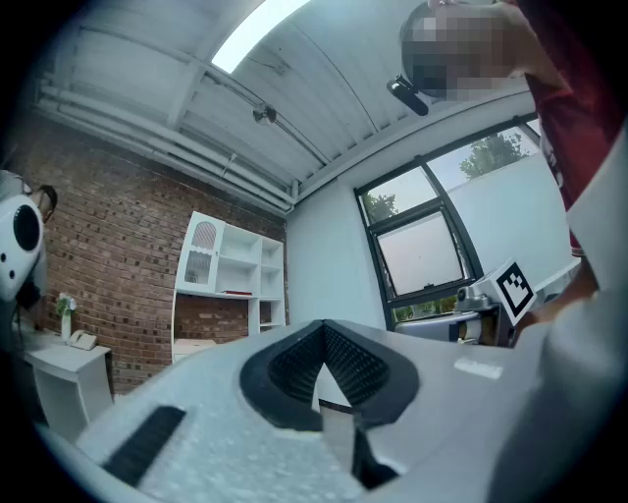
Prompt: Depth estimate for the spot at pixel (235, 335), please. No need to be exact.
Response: 1.3m.

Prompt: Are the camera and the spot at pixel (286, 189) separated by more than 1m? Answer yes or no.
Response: yes

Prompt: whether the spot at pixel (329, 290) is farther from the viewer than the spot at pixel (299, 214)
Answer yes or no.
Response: no

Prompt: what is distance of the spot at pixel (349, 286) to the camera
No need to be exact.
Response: Estimated at 1.4m.

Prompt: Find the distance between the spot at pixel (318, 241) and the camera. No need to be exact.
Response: 1.9m from the camera.

